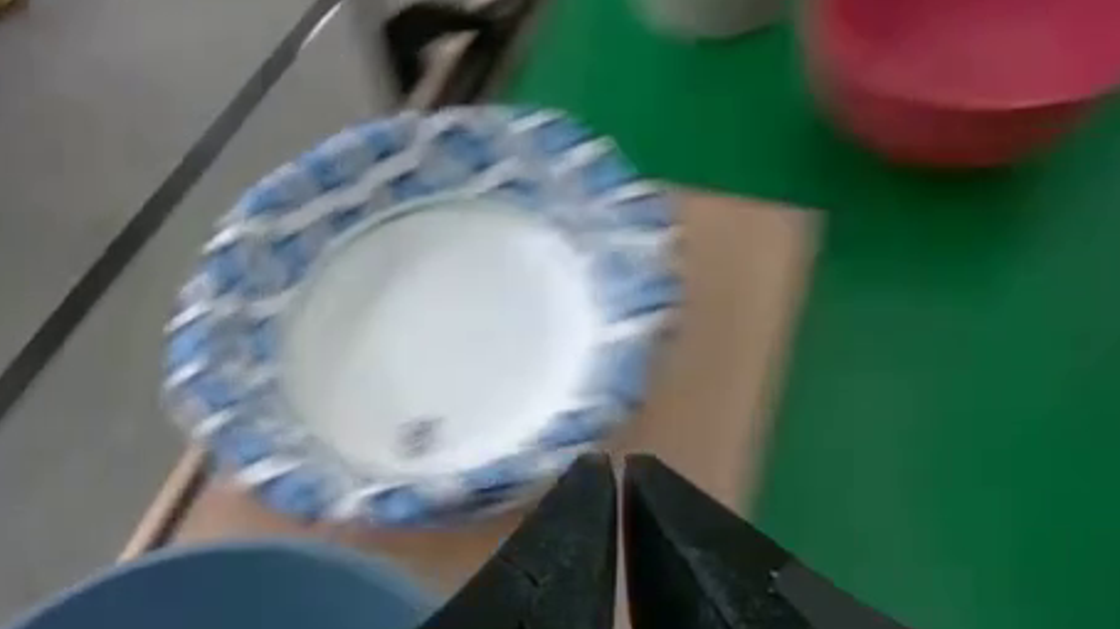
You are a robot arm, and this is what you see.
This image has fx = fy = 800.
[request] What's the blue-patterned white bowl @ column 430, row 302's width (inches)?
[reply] 7.0 in
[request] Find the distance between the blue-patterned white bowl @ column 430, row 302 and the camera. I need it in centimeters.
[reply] 33.0 cm
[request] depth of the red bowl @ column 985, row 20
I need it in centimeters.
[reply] 41.9 cm
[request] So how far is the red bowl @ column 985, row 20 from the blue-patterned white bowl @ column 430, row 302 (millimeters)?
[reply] 333 mm
